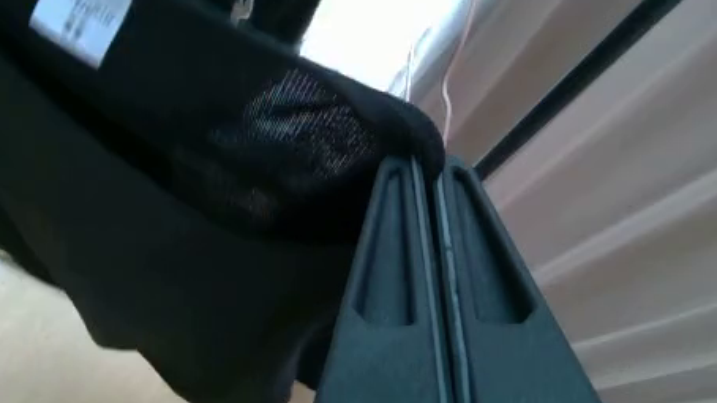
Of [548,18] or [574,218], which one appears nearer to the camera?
[548,18]

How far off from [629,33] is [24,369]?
1190 millimetres

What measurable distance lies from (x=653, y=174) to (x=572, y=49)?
0.21 m

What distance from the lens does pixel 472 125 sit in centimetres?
75.7

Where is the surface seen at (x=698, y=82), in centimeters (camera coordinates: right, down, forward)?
(40.7, -14.1, 57.9)

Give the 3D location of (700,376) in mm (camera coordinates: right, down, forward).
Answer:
(682, 350, 980)

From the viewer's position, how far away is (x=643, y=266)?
81.8 centimetres

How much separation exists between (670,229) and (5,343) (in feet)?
4.05

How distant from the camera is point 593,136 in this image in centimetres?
70.8

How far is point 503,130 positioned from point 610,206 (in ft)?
0.63

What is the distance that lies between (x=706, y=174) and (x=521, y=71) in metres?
0.26

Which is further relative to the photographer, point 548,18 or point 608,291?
point 608,291

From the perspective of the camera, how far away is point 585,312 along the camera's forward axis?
931mm

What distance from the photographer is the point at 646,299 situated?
32.26 inches

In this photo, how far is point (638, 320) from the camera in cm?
83.4

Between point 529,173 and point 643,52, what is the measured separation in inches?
9.89

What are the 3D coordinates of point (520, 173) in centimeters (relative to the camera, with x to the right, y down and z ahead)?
(25.6, -4.5, 79.0)

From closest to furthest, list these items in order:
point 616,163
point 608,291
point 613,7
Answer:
point 613,7
point 616,163
point 608,291

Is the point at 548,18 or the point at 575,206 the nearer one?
the point at 548,18

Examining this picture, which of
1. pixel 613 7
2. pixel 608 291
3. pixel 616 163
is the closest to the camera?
pixel 613 7

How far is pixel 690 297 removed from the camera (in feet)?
2.48

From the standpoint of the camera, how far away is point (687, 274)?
0.76 metres

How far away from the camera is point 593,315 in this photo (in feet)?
3.00
